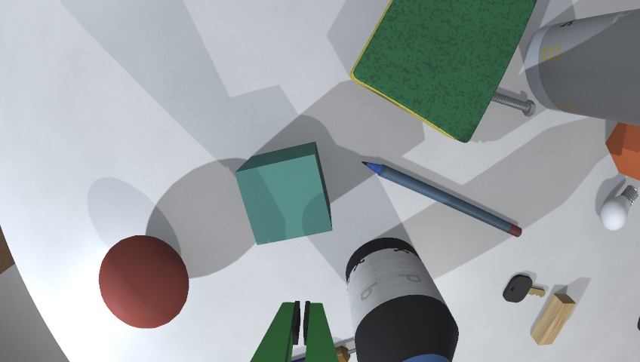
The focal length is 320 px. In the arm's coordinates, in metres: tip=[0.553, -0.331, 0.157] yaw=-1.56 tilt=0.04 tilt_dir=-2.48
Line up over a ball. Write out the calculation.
Ball: at (143, 281)
Spot straight below the gripper: (307, 242)
Error right in the image ≈ -0.087 m
Error up in the image ≈ -0.002 m
Image right, in the arm's axes = (cos(yaw), sin(yaw)) = (cos(-1.56), sin(-1.56)) = (0.011, -1.000)
Image up, in the arm's axes = (-sin(yaw), cos(yaw)) = (1.000, 0.011)
Move = error right × image right + error up × image up = -0.087 × (0.011, -1.000) + (-0.002) × (1.000, 0.011) = (-0.003, 0.087) m
Target = tip + move = (0.553, -0.331) + (-0.003, 0.087) = (0.550, -0.244) m
Distance to move = √((-0.003)² + 0.087²) = 0.087 m
Lined up before moving (within 0.02 m)? 0.087 ≥ 0.02, so no
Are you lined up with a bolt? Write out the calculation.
Bolt: at (515, 103)
Spot straight below the gripper: (307, 242)
Error right in the image ≈ 0.126 m
Error up in the image ≈ 0.089 m
Image right, in the arm's axes = (cos(yaw), sin(yaw)) = (cos(-1.56), sin(-1.56)) = (0.011, -1.000)
Image up, in the arm's axes = (-sin(yaw), cos(yaw)) = (1.000, 0.011)
Move = error right × image right + error up × image up = 0.126 × (0.011, -1.000) + 0.089 × (1.000, 0.011) = (0.090, -0.125) m
Target = tip + move = (0.553, -0.331) + (0.090, -0.125) = (0.643, -0.456) m
Distance to move = √(0.090² + (-0.125)²) = 0.154 m
Lined up (within 0.02 m)? 0.154 ≥ 0.02, so no
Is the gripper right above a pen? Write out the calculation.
Pen: at (443, 197)
Spot straight below the gripper: (307, 242)
Error right in the image ≈ 0.080 m
Error up in the image ≈ 0.030 m
Image right, in the arm's axes = (cos(yaw), sin(yaw)) = (cos(-1.56), sin(-1.56)) = (0.011, -1.000)
Image up, in the arm's axes = (-sin(yaw), cos(yaw)) = (1.000, 0.011)
Move = error right × image right + error up × image up = 0.080 × (0.011, -1.000) + 0.030 × (1.000, 0.011) = (0.031, -0.080) m
Target = tip + move = (0.553, -0.331) + (0.031, -0.080) = (0.584, -0.411) m
Distance to move = √(0.031² + (-0.080)²) = 0.086 m
Lined up (within 0.02 m)? 0.086 ≥ 0.02, so no
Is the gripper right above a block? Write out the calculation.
Block: at (285, 194)
Spot straight below the gripper: (307, 242)
Error right in the image ≈ -0.009 m
Error up in the image ≈ 0.043 m
Image right, in the arm's axes = (cos(yaw), sin(yaw)) = (cos(-1.56), sin(-1.56)) = (0.011, -1.000)
Image up, in the arm's axes = (-sin(yaw), cos(yaw)) = (1.000, 0.011)
Move = error right × image right + error up × image up = -0.009 × (0.011, -1.000) + 0.043 × (1.000, 0.011) = (0.043, 0.009) m
Target = tip + move = (0.553, -0.331) + (0.043, 0.009) = (0.596, -0.322) m
Distance to move = √(0.043² + 0.009²) = 0.044 m
Lined up (within 0.02 m)? 0.044 ≥ 0.02, so no
